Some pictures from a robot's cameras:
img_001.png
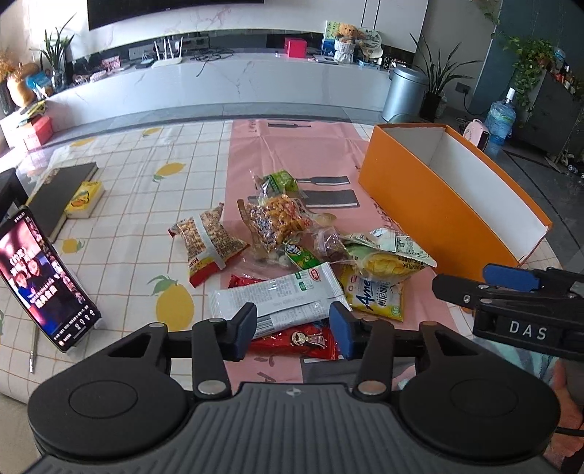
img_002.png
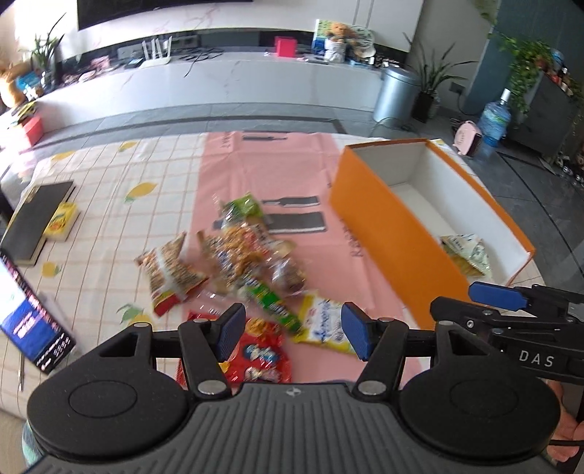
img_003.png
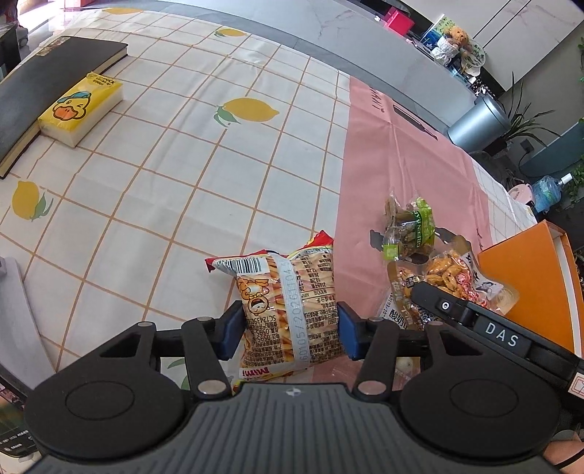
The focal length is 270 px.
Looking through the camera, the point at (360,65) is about 1.289 m away.
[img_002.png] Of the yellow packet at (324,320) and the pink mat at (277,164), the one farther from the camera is the pink mat.
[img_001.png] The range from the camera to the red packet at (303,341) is 0.257 m.
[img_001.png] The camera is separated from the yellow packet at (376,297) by 0.308 m.
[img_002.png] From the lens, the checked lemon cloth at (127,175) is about 0.453 m away.
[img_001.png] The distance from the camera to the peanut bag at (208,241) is 0.302 m.
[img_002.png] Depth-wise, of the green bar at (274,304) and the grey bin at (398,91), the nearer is the green bar.
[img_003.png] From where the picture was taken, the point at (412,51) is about 1.127 m away.
